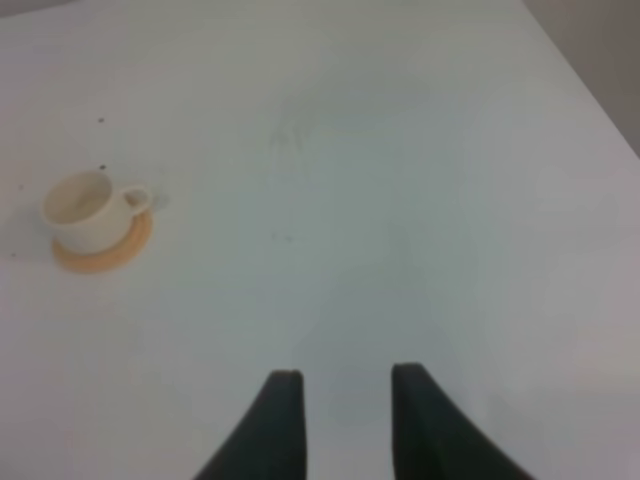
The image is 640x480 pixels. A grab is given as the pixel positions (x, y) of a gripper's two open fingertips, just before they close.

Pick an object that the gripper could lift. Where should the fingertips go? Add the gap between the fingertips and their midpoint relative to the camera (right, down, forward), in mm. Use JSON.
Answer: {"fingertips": [[49, 248], [155, 189]], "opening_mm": 90, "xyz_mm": [-169, -18, 476]}

